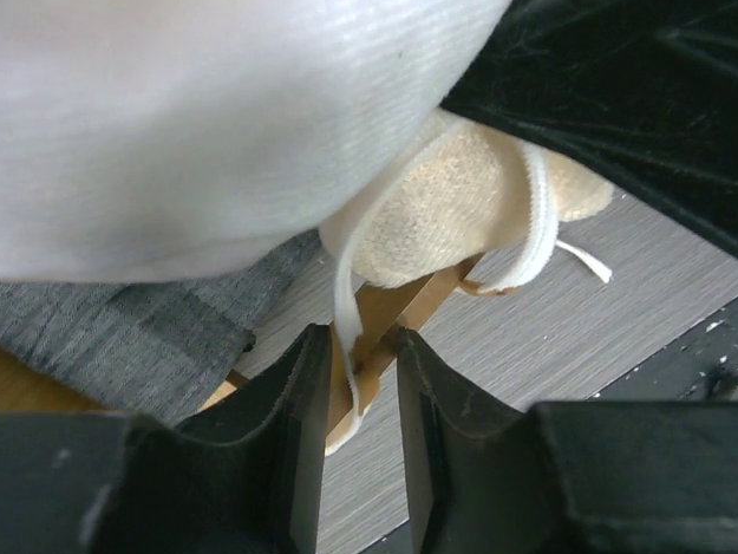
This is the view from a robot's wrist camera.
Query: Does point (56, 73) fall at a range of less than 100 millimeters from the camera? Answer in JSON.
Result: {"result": true}
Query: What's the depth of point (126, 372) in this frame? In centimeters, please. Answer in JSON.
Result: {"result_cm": 15.8}
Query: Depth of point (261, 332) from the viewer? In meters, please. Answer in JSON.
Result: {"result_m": 0.246}
